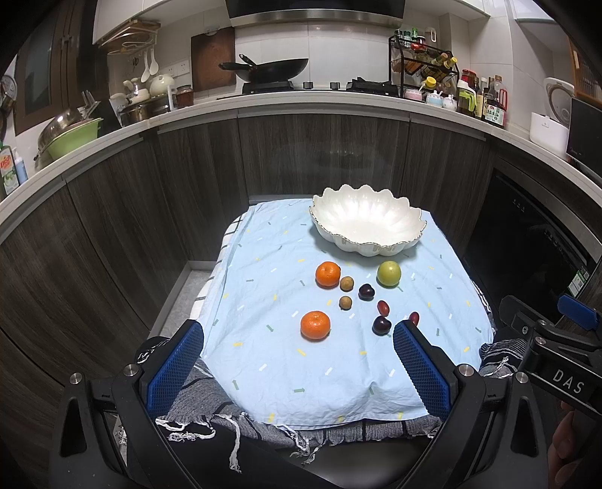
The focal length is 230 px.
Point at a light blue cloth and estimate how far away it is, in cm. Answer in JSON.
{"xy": [271, 361], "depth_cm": 31.6}
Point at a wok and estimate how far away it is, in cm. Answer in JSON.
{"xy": [271, 70], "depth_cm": 70.5}
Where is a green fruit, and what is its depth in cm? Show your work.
Location: (388, 274)
Opposite edges: (387, 288), (390, 260)
Size in the image = √((390 − 387)² + (288 − 260)²) = 28 px
True size ≈ 5.3 cm
Depth = focal length × true size / size in the image = 230 × 5.3 / 28 = 43.5 cm
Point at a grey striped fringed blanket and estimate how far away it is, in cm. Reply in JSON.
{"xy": [211, 410], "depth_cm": 20.5}
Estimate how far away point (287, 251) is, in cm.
51.7
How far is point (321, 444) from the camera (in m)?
0.257
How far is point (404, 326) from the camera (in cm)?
9.9
